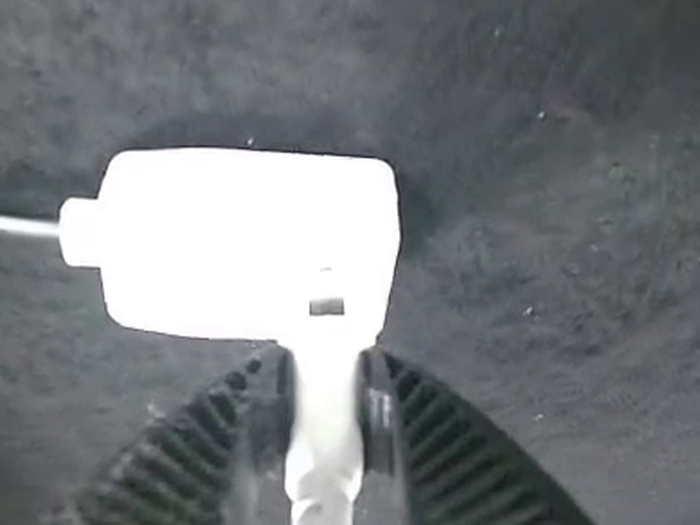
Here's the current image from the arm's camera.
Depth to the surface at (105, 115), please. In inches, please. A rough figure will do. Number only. 5
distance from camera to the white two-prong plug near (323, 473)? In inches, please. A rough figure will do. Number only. 5
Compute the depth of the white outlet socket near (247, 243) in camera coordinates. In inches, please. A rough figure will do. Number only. 5
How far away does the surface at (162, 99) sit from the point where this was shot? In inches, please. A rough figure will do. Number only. 5
